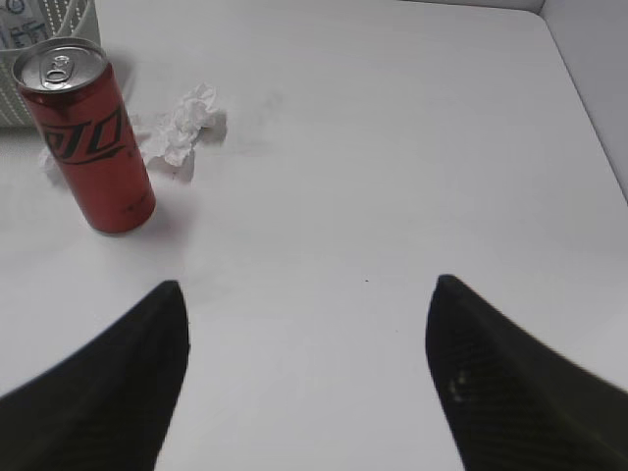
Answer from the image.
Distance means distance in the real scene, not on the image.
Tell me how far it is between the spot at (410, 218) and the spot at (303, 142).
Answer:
12.9 cm
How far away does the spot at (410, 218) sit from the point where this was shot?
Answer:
41.4 cm
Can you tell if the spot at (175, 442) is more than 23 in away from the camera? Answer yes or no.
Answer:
no
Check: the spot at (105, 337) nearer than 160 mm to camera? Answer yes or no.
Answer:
yes
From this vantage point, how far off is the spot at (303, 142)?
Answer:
46.5 cm
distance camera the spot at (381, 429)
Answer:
30.4 cm
